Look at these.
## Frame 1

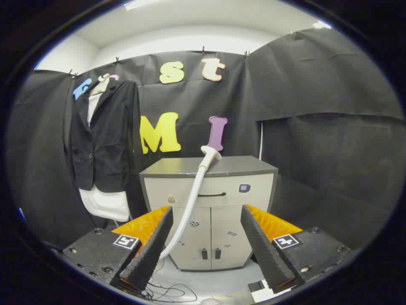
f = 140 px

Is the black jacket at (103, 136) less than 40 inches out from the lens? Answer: Yes
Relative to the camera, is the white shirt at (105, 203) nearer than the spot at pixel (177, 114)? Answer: Yes
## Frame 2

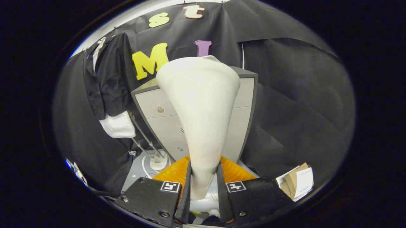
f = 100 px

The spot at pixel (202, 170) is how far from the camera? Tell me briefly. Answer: It's about 4 inches away.
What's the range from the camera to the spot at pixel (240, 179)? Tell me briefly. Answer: Its depth is about 3 inches.
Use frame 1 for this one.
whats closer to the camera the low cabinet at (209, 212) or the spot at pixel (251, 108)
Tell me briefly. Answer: Going with the low cabinet at (209, 212).
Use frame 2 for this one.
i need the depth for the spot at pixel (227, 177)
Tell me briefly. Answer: 3 inches.
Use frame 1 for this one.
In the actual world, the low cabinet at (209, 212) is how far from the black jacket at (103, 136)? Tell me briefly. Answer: It's about 24 inches.
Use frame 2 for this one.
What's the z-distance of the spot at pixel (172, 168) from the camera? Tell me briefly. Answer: The spot at pixel (172, 168) sits about 4 inches away.
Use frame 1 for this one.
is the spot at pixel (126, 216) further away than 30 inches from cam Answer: No
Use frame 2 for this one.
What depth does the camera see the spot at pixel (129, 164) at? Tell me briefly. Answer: It's roughly 9 inches from the lens.
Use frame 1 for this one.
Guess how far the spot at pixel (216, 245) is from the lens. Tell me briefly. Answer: That's 22 inches.
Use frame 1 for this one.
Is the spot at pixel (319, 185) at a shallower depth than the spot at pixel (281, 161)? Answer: Yes
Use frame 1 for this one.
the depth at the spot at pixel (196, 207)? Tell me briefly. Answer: I'd say 20 inches.
